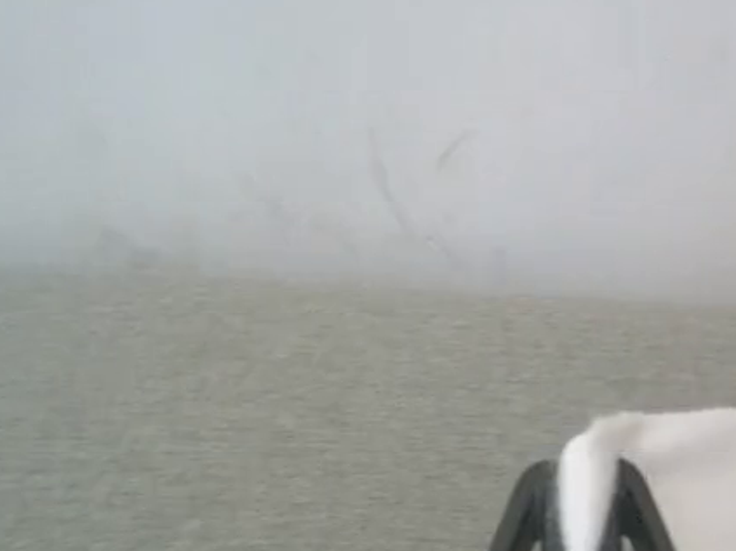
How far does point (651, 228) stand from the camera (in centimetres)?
41.9

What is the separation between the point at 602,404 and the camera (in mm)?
283

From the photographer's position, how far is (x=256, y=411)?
0.302m

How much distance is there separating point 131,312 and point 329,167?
5.31 inches

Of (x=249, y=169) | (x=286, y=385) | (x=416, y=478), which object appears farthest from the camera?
(x=249, y=169)

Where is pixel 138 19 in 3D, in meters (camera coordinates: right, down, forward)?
(-0.096, -0.110, 0.427)

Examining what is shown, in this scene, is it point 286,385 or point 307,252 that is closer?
point 286,385

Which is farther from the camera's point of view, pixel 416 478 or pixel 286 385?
pixel 286 385

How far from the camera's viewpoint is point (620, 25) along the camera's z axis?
35.9 centimetres

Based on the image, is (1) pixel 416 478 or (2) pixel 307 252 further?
(2) pixel 307 252

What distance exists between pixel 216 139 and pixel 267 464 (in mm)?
219

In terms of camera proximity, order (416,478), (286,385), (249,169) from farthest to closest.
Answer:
(249,169) > (286,385) > (416,478)

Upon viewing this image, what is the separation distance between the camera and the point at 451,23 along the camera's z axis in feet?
1.257

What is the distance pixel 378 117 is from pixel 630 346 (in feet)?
0.584

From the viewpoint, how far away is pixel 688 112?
37.4 cm

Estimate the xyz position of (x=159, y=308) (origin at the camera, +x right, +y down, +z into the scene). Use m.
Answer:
(-0.075, 0.014, 0.354)

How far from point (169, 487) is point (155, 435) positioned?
0.078 ft

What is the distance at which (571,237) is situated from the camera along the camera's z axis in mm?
436

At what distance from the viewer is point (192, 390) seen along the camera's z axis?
0.315 metres

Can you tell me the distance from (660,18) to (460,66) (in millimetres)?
91

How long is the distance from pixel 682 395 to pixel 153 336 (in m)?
0.190

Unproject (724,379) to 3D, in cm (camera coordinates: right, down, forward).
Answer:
(12.4, 3.6, 28.6)

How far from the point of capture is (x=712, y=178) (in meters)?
0.391
